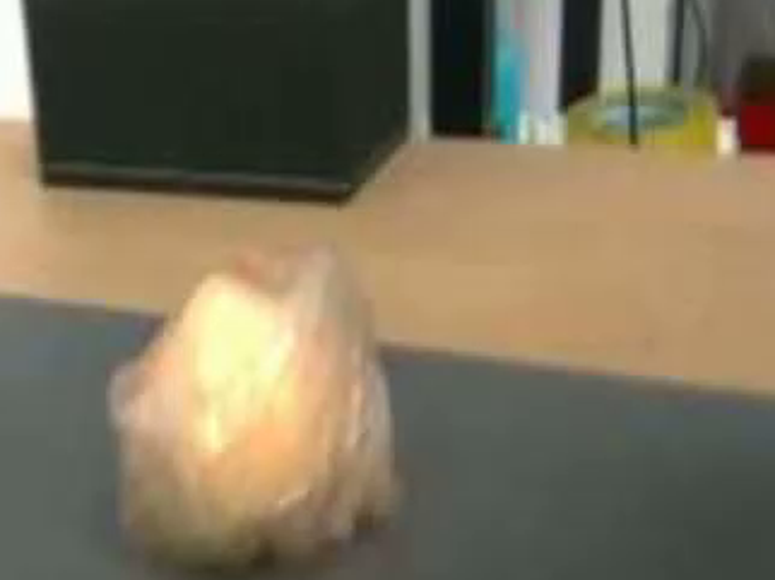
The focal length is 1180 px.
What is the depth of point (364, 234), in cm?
60.5
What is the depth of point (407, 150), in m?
0.715
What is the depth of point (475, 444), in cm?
42.4
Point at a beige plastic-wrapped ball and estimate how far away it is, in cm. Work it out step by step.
Pixel: (249, 415)
Edges: (116, 430), (386, 394)
Apparent span = sqrt((386 - 116)**2 + (430 - 394)**2) = 272 px
True span ~ 8.3 cm
Distance from the camera = focal length * true span / apparent span = 1180 * 8.3 / 272 = 36.0 cm
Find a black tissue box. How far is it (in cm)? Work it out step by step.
Pixel: (217, 78)
Edges: (33, 77), (408, 62)
Apparent span = sqrt((408 - 33)**2 + (77 - 62)**2) = 375 px
True span ~ 22.3 cm
Distance from the camera = focal length * true span / apparent span = 1180 * 22.3 / 375 = 70.2 cm
